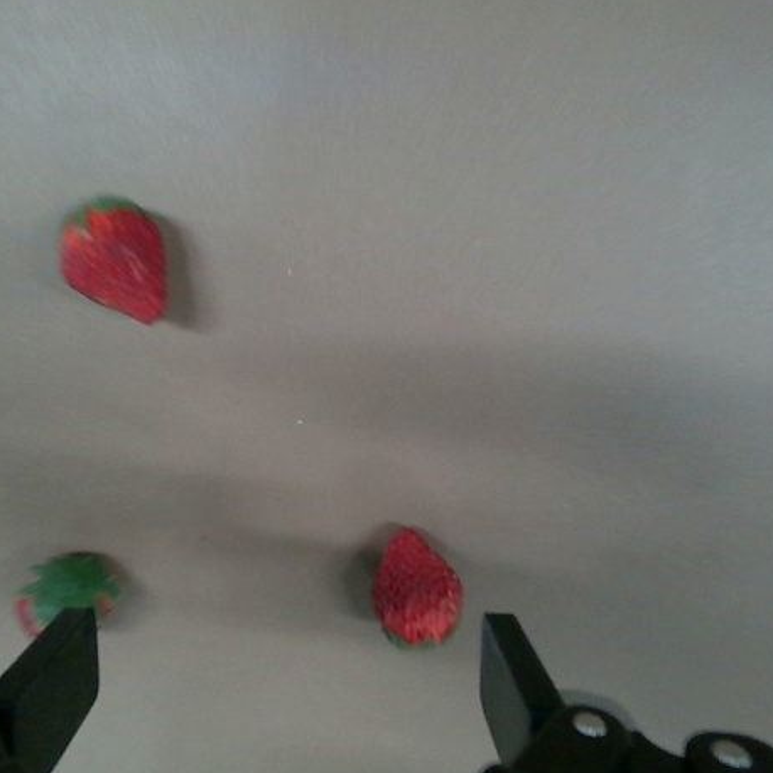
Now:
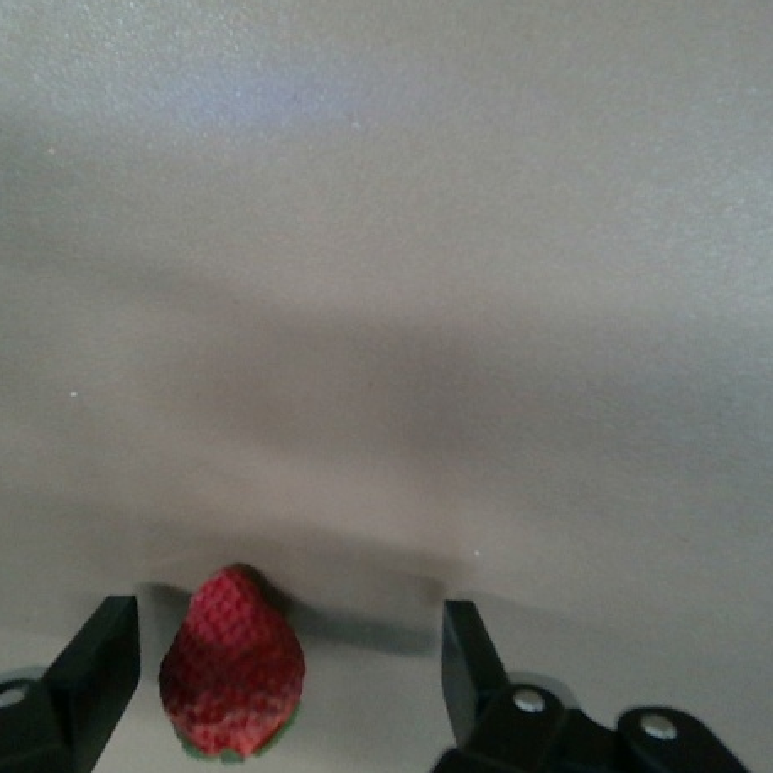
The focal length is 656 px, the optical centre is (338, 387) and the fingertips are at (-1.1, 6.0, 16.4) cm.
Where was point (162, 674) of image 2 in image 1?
[376, 598]
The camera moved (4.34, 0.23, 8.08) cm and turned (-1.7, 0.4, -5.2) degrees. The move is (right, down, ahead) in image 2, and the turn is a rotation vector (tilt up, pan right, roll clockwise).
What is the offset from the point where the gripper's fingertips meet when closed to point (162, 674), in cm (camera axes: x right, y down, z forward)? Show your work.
Same point in image 1: (376, 598)
Lens distortion: small
With the camera's turn undone = (376, 598) rotated by (1.7, -0.4, 5.2) degrees = (353, 579)
Disparity in x = 353 - 162 = 191 px
Pixels from centre = 353 - 338 = 15 px
Depth = (focal length * move right - pixels from centre * move ahead) / disparity = (656 * 4.34 - 15 * 8.08) / 191 = (2847.04 - 121.2) / 191 = 2725.84 / 191 = 14.3 cm
Right of the camera = (x - centre x) * depth / focal length = (162 - 338) * 14.3 / 656 = -3.8 cm
Down from the camera = (y - centre y) * depth / focal length = (674 - 387) * 14.3 / 656 = 6.3 cm
From the fingertips = (right, down, depth) - fingertips = (-3.8, 6.3, 14.3) - (-1.1, 6.0, 16.4) = (-2.7, 0.3, -2.1) cm
Between the fingers? maybe
